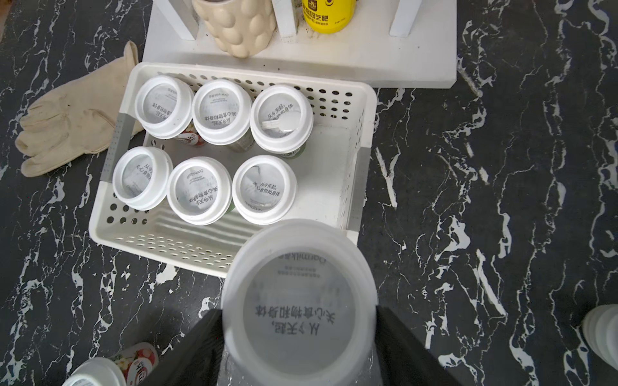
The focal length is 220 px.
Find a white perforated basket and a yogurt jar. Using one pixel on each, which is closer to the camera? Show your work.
White perforated basket: at (340, 161), depth ≈ 30.1 cm
Yogurt jar: at (282, 113), depth ≈ 24.7 cm
Compare the depths: 24.7 < 30.1
Closer: yogurt jar
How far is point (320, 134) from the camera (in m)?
0.31
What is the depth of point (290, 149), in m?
0.24
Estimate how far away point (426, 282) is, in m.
0.27
